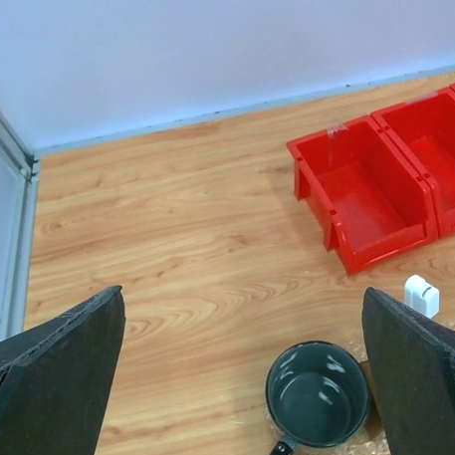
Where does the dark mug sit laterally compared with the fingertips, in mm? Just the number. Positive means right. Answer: 74
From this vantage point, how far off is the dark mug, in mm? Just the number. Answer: 449
